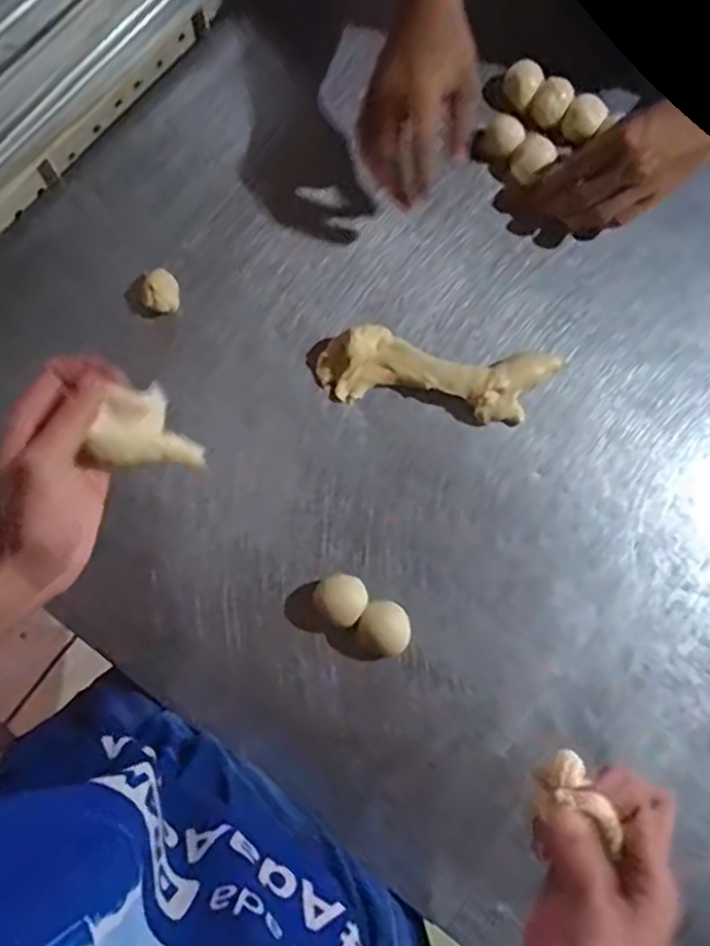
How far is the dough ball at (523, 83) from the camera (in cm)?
67.0
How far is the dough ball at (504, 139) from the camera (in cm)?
66.0
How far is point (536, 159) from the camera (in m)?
0.635
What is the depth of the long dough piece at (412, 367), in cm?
59.4
